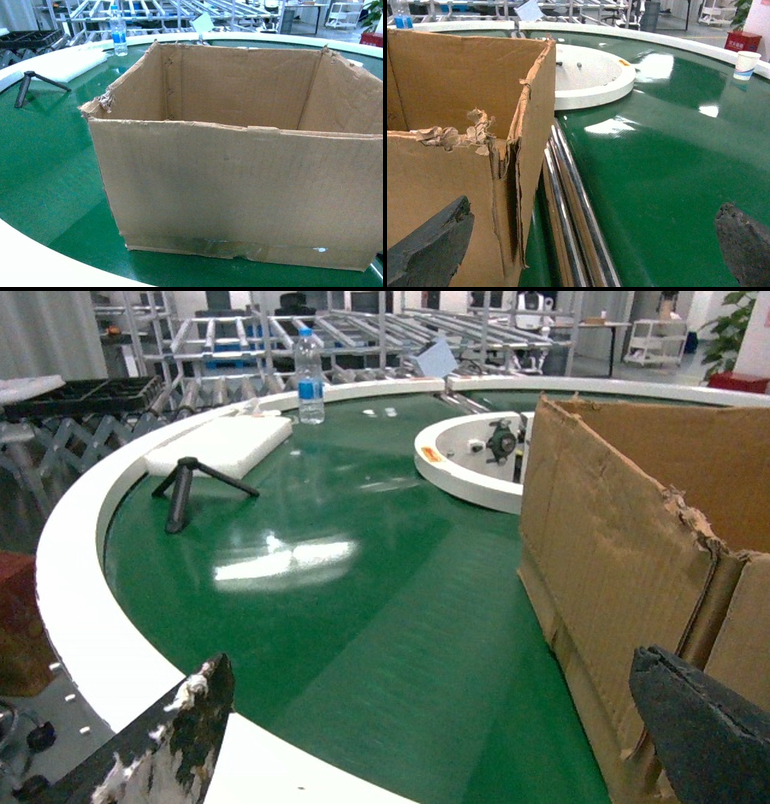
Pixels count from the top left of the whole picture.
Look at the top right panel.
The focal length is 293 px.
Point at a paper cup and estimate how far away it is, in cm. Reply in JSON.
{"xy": [746, 64], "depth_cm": 98.2}
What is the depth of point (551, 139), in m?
0.59
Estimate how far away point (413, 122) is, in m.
0.55
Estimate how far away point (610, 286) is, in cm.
31.9
